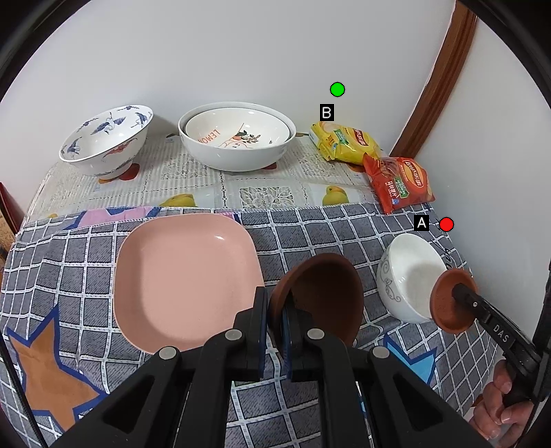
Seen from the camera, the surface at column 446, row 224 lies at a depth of 46.6 cm.
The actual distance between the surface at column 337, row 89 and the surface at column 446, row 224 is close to 48.2 cm.
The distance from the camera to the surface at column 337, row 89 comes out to 38.4 cm.
